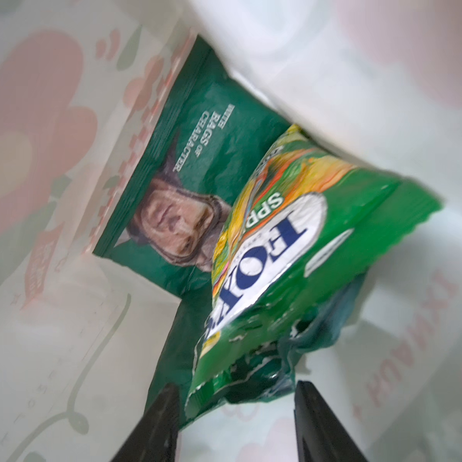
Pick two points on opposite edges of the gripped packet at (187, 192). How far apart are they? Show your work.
Real span: about 17.2 cm
Edge pixels: (145, 277), (240, 86)
Span in pixels = sqrt((240 - 145)^2 + (277 - 86)^2) = 213 px
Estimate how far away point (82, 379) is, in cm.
17.4
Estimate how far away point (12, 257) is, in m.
0.153
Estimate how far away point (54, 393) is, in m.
0.161
